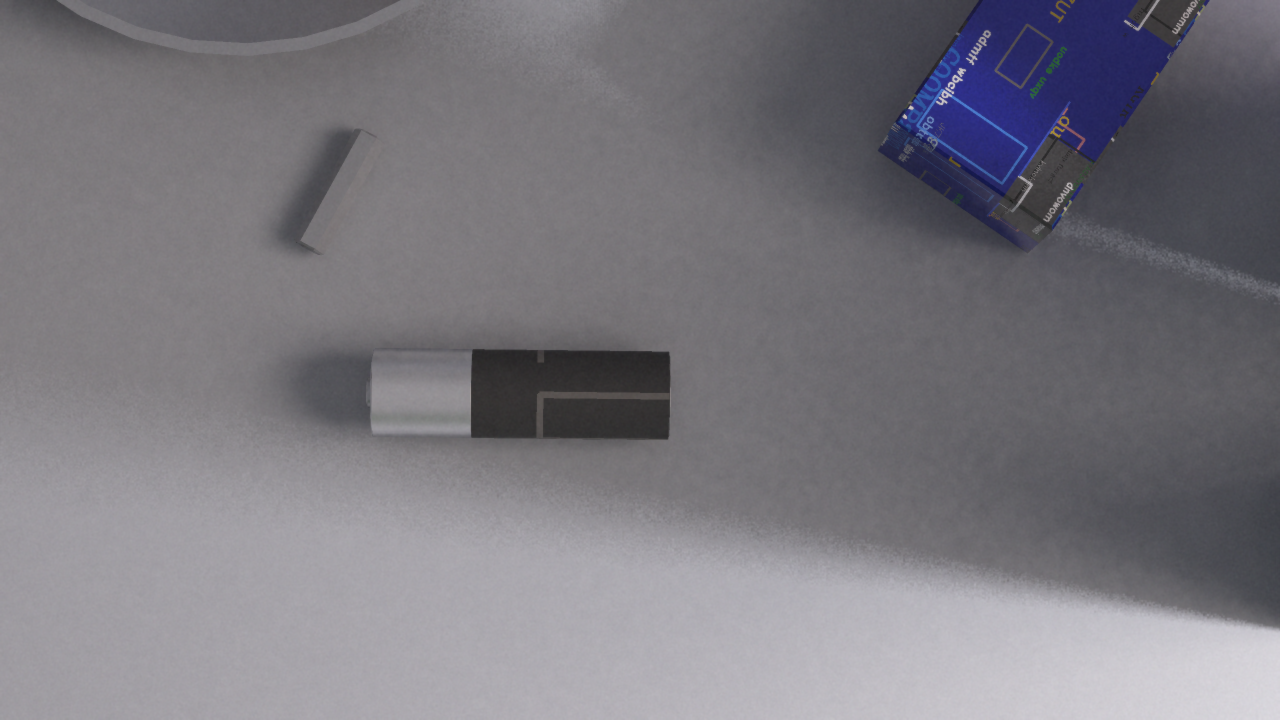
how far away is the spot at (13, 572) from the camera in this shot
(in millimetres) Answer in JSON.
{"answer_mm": 747}
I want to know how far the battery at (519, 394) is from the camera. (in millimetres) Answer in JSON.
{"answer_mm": 733}
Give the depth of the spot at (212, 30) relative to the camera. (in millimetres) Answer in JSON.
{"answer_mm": 740}
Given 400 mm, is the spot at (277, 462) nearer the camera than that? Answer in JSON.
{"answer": false}
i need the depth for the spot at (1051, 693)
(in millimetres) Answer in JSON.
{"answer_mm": 750}
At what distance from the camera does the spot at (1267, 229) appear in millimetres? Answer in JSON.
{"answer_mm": 763}
